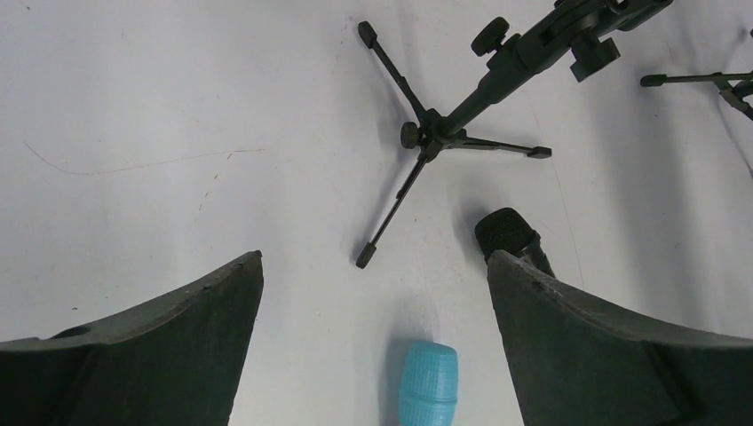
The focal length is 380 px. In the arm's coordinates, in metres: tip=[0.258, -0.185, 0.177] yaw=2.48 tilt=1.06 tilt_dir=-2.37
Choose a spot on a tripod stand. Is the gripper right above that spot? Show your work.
Tripod stand: at (582, 19)
Where the gripper would land: (328, 271)
Error right in the image ≈ 0.086 m
Error up in the image ≈ 0.103 m
Image right, in the arm's axes = (cos(yaw), sin(yaw)) = (cos(2.48), sin(2.48)) = (-0.789, 0.614)
Image up, in the arm's axes = (-sin(yaw), cos(yaw)) = (-0.614, -0.789)
Move = error right × image right + error up × image up = 0.086 × (-0.789, 0.614) + 0.103 × (-0.614, -0.789) = (-0.131, -0.028) m
Target = tip + move = (0.258, -0.185) + (-0.131, -0.028) = (0.127, -0.213) m
Length of the move = √((-0.131)² + (-0.028)²) = 0.134 m
Lined up (within 0.02 m)? 0.134 ≥ 0.02, so no
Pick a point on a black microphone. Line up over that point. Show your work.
Black microphone: at (505, 234)
Where the gripper would land: (328, 271)
Error right in the image ≈ 0.138 m
Error up in the image ≈ 0.029 m
Image right, in the arm's axes = (cos(yaw), sin(yaw)) = (cos(2.48), sin(2.48)) = (-0.789, 0.614)
Image up, in the arm's axes = (-sin(yaw), cos(yaw)) = (-0.614, -0.789)
Move = error right × image right + error up × image up = 0.138 × (-0.789, 0.614) + 0.029 × (-0.614, -0.789) = (-0.127, 0.062) m
Target = tip + move = (0.258, -0.185) + (-0.127, 0.062) = (0.131, -0.123) m
Length of the move = √((-0.127)² + 0.062²) = 0.141 m
Already lined up (within 0.02 m)? 0.141 ≥ 0.02, so no
